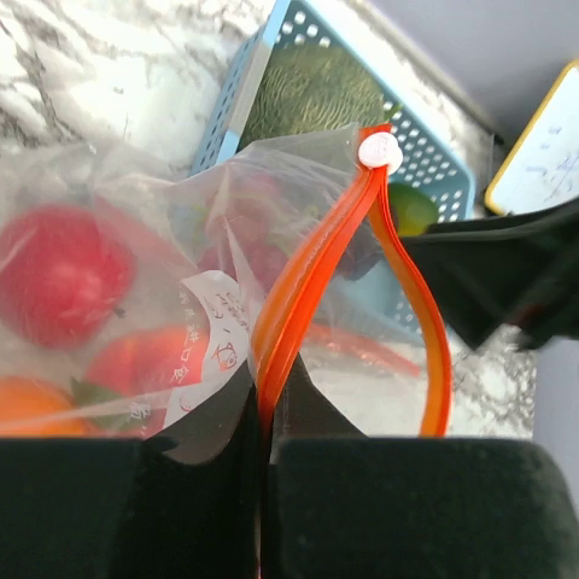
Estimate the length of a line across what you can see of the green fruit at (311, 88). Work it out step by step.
True size ≈ 9.1 cm
Edge pixels: (254, 99), (372, 78)
Size in the image = √((372 - 254)² + (99 - 78)²) = 120 px
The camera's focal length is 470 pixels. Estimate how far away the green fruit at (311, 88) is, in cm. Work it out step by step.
Depth = focal length · true size / size in the image = 470 · 9.1 / 120 = 35.6 cm
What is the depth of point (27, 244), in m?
0.267
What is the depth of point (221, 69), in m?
0.417
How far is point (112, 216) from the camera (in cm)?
30.2
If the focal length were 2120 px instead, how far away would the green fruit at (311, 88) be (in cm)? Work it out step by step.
Depth = focal length · true size / size in the image = 2120 · 9.1 / 120 = 160.8 cm
